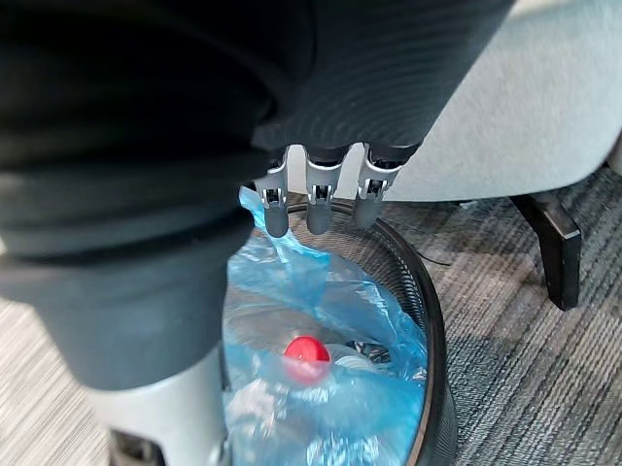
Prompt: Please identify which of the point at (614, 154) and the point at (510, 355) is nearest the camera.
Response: The point at (614, 154).

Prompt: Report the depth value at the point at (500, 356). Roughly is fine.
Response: About 13 inches.

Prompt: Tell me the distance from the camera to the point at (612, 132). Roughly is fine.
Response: About 7 inches.

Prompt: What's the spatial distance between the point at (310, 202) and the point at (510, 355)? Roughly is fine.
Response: About 13 inches.

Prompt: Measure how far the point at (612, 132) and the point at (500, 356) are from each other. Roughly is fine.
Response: About 10 inches.

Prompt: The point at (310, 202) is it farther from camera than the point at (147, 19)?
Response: Yes.

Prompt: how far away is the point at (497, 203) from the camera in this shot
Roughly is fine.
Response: About 17 inches.

